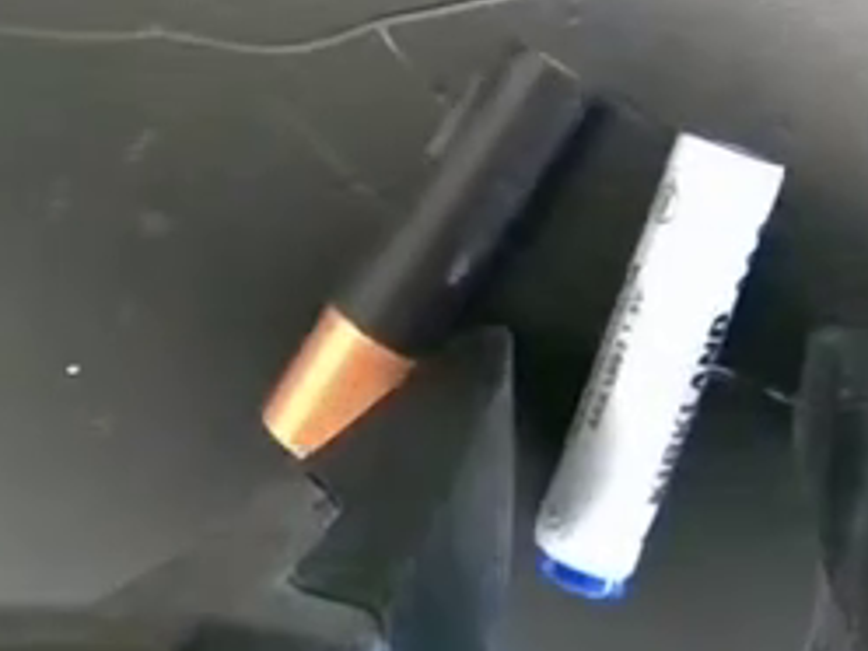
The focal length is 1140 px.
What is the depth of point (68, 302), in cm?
11.0
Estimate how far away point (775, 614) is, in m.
0.108
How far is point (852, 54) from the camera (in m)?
0.103
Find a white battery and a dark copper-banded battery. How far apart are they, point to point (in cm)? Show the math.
White battery: pixel (719, 183), depth: about 10.2 cm
Dark copper-banded battery: pixel (400, 302), depth: about 10.7 cm
Gap across the image: about 3.1 cm
Depth gap = 10.7 - 10.2 = 0.5 cm
Total distance = sqrt(gap across the image^2 + depth gap^2) = sqrt(3.1^2 + 0.5^2) = 3.1 cm
